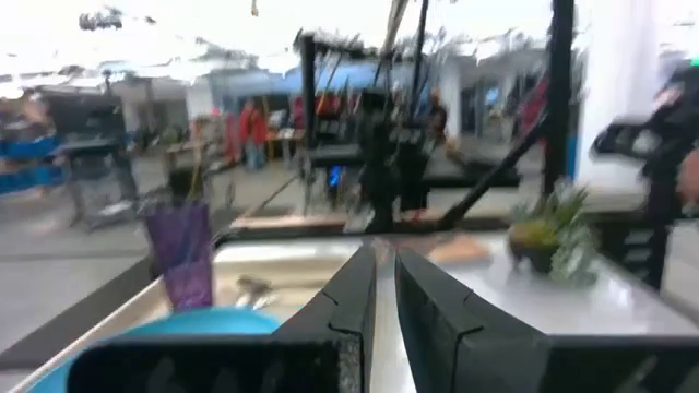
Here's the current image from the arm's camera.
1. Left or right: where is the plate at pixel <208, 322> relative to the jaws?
left
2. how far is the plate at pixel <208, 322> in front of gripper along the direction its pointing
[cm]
approximately 24.7 cm
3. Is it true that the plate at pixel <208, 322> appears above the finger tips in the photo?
no
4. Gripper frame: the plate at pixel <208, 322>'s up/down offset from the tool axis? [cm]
down by 22.5 cm
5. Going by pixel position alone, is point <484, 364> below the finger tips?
yes
